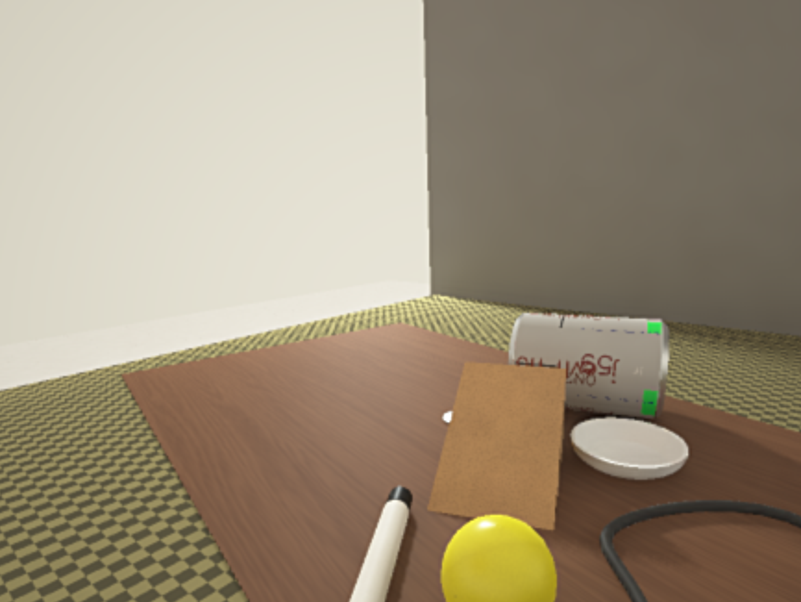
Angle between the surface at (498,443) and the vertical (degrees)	58
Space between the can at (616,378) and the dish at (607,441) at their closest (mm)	15
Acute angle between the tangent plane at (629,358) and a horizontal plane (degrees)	64
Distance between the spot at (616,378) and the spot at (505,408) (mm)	95
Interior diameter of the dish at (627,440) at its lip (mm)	64
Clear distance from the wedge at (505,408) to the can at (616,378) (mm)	40
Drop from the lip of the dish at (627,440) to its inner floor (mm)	12
